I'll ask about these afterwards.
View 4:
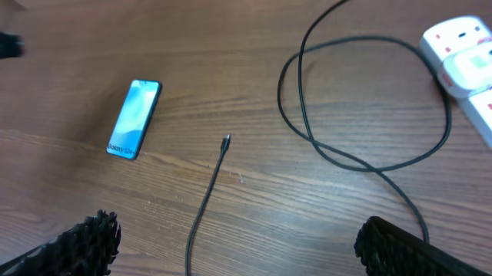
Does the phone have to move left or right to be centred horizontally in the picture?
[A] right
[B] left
A
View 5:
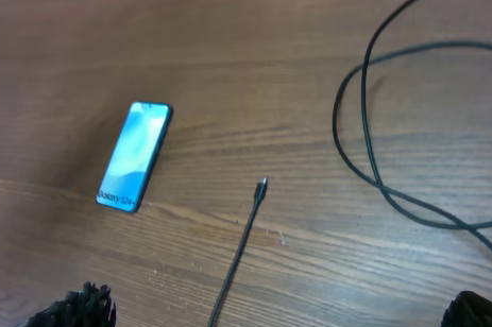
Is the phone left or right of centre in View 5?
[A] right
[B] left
B
